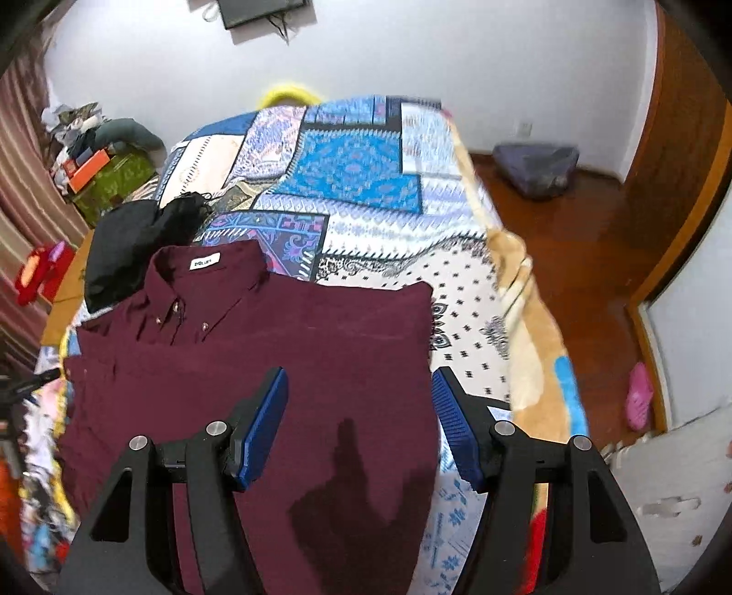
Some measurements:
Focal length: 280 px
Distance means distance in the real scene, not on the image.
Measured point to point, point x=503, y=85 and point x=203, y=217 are 1461 mm apart.
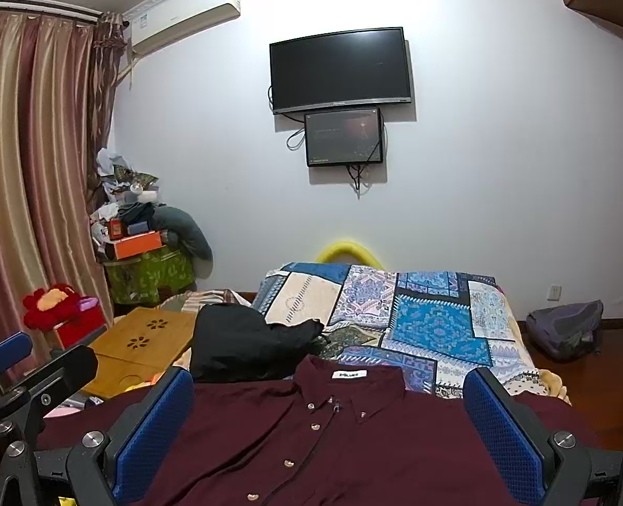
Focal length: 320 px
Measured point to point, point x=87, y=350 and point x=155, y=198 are 1924 mm apart.
